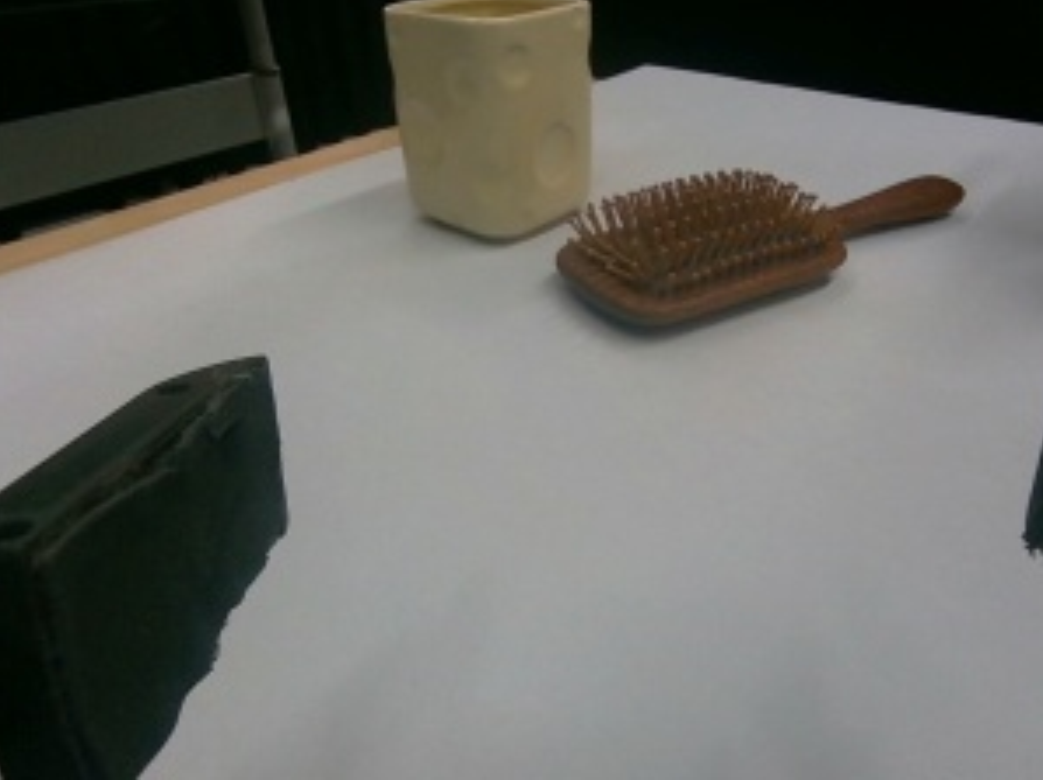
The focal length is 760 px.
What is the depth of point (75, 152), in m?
1.550
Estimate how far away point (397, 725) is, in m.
0.177
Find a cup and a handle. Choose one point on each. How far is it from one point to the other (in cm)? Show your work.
Cup: at (488, 47), depth ~ 34.0 cm
Handle: at (922, 197), depth ~ 41.3 cm
Offset across the image ~ 23.3 cm
Depth offset = 41.3 - 34.0 = 7.3 cm
Straight-line distance = sqrt(offset across the image**2 + depth offset**2) = sqrt(23.3**2 + 7.3**2) = 24.4 cm
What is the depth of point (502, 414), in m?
0.276
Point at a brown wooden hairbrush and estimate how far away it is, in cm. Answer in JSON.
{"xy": [705, 243], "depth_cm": 33.8}
